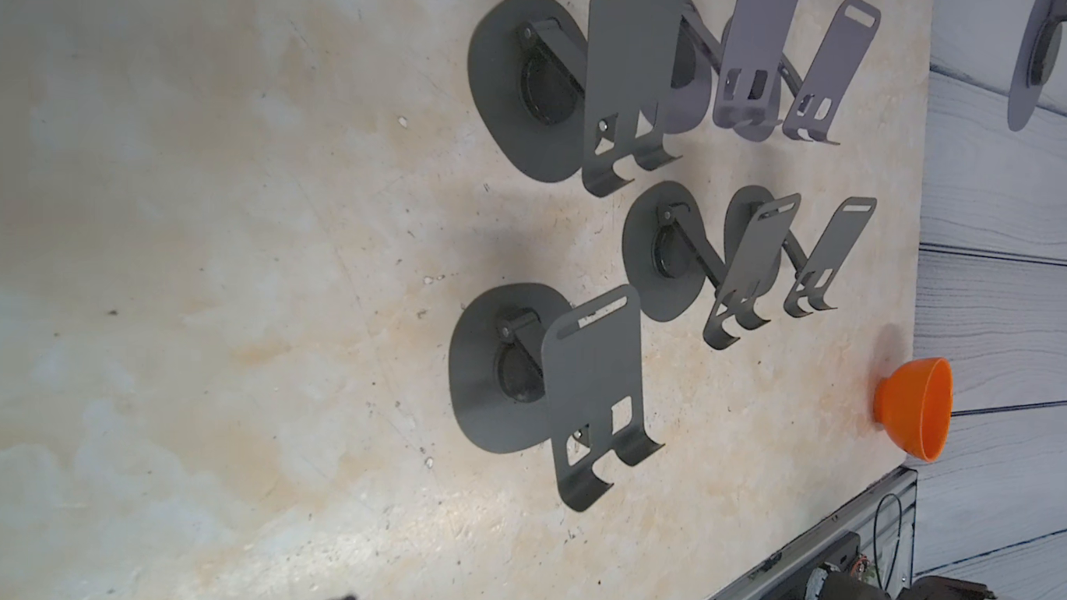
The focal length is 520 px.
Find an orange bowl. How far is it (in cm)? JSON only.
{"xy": [911, 400], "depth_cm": 57.1}
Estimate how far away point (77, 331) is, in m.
0.161
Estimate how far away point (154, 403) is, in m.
0.174
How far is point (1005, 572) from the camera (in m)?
0.670
